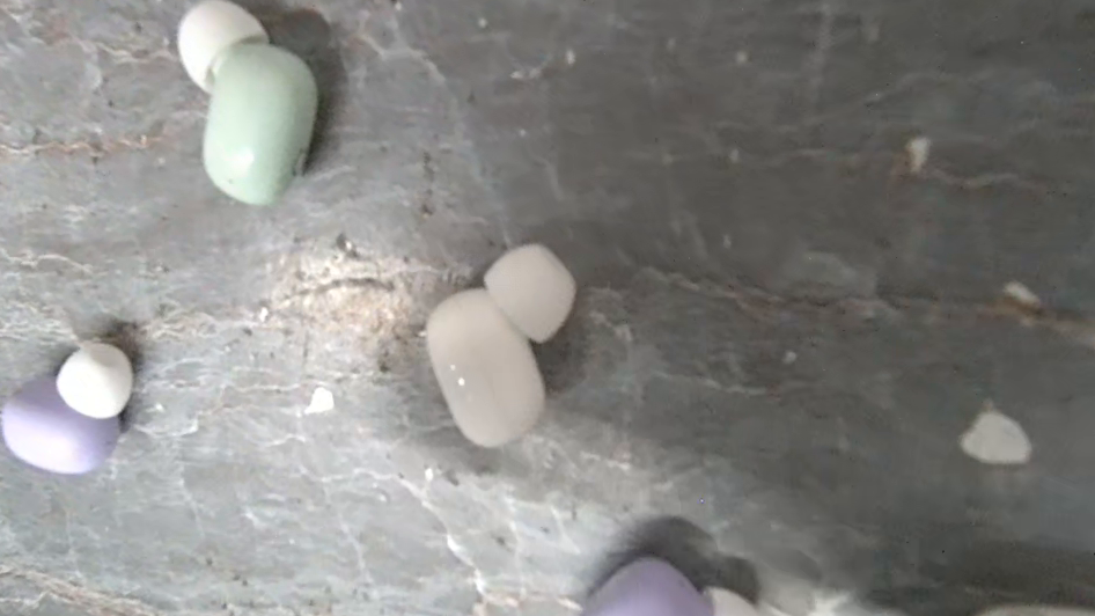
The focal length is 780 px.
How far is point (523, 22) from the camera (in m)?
0.105
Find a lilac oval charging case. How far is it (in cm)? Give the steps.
Position in the image: (56, 438)
Opposite edges: (7, 400), (104, 459)
Apparent size = √((104 - 7)² + (459 - 400)²) = 114 px
Actual size ≈ 2.0 cm
Distance = focal length · actual size / apparent size = 780 · 2.0 / 114 = 13.7 cm
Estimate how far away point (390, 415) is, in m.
0.131
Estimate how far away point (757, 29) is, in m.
0.096
